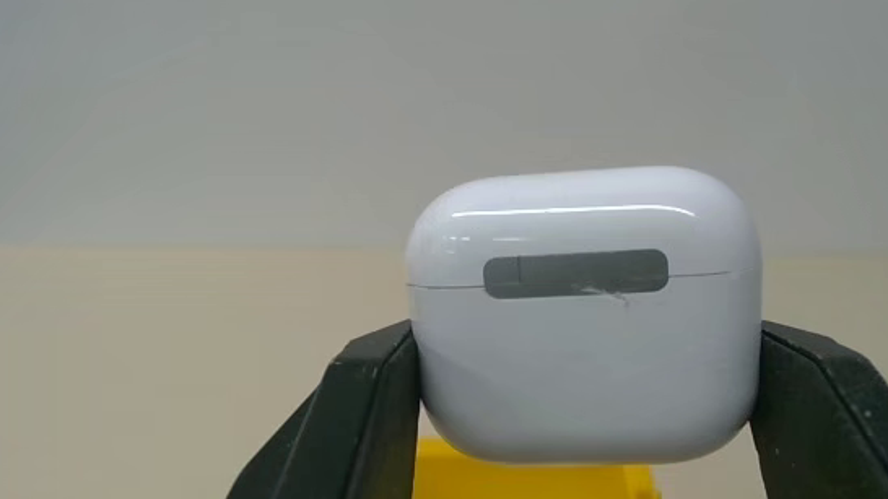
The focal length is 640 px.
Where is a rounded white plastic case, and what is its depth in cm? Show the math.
Position in the image: (586, 304)
Edges: (411, 318), (759, 312)
Size in pixels = sqrt((759 - 411)^2 + (318 - 312)^2) = 348 px
Physical size ≈ 4.7 cm
Depth = focal length * physical size / size in pixels = 640 * 4.7 / 348 = 8.6 cm
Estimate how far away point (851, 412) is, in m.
0.068
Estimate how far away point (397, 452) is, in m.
0.079
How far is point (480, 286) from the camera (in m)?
0.086
